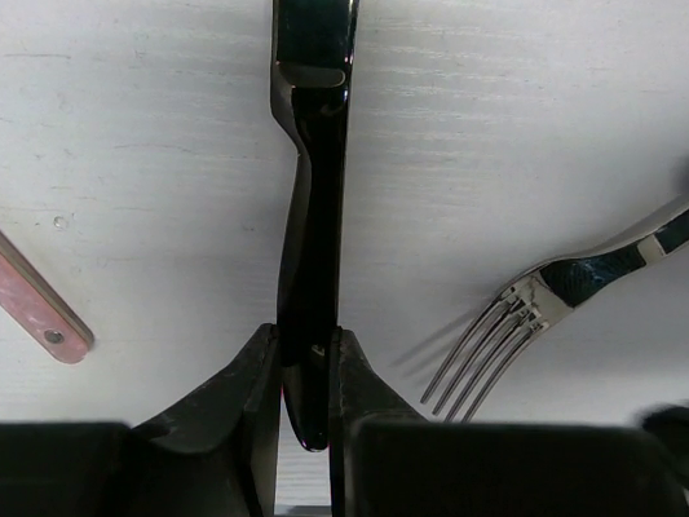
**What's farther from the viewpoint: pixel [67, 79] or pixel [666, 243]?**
pixel [666, 243]

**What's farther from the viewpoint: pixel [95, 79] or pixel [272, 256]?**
pixel [272, 256]

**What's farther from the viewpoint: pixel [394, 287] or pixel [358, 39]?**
pixel [394, 287]

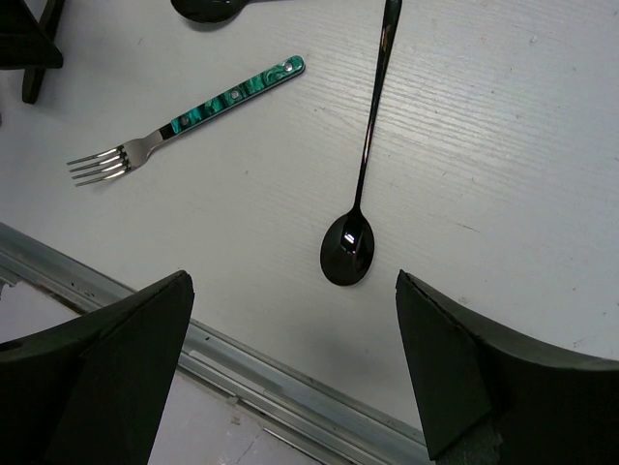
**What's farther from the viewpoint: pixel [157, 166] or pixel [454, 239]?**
pixel [157, 166]

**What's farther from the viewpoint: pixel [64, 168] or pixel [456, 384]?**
pixel [64, 168]

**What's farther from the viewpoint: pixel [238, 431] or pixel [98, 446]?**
pixel [238, 431]

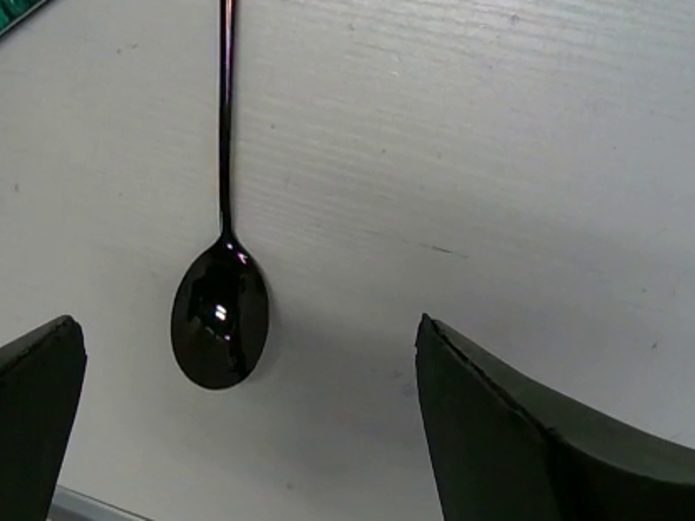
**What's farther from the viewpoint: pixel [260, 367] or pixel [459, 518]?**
pixel [260, 367]

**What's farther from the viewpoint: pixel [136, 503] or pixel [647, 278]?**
pixel [136, 503]

